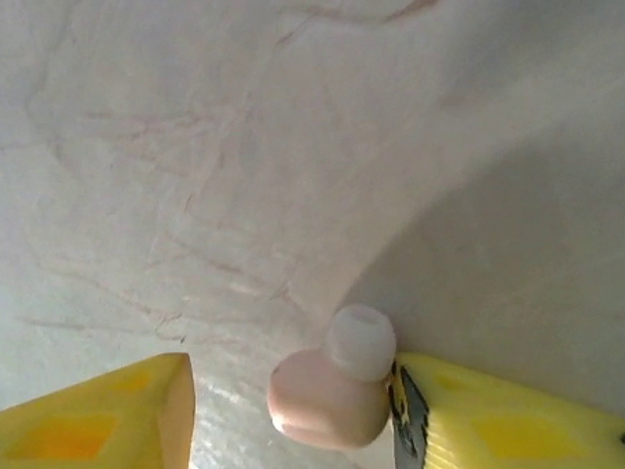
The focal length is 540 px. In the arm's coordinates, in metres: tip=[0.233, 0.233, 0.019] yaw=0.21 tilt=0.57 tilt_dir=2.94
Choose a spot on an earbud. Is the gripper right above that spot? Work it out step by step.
Earbud: pixel (326, 392)
Spot straight below the gripper: (293, 380)
Gap right in the picture: about 0.007 m
Gap up in the picture: about -0.001 m
Picture right, in the arm's axes = (cos(yaw), sin(yaw)) = (cos(0.21), sin(0.21)) = (0.978, 0.208)
Picture up, in the arm's axes = (-sin(yaw), cos(yaw)) = (-0.208, 0.978)
Move = gap right * picture right + gap up * picture up = 0.007 * (0.978, 0.208) + (-0.001) * (-0.208, 0.978) = (0.007, 0.000) m
New position = tip + move = (0.233, 0.233) + (0.007, 0.000) = (0.240, 0.233) m
Length of the move = sqrt(0.007^2 + 0.000^2) = 0.007 m
Lined up (within 0.02 m)? 0.007 < 0.02, so yes
